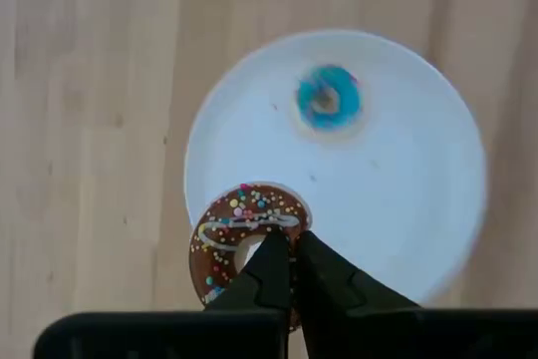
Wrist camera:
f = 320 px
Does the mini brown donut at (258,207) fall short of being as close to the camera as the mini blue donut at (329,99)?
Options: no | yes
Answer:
no
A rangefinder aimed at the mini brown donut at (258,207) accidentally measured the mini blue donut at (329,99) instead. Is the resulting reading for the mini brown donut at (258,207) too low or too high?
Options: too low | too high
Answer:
too high
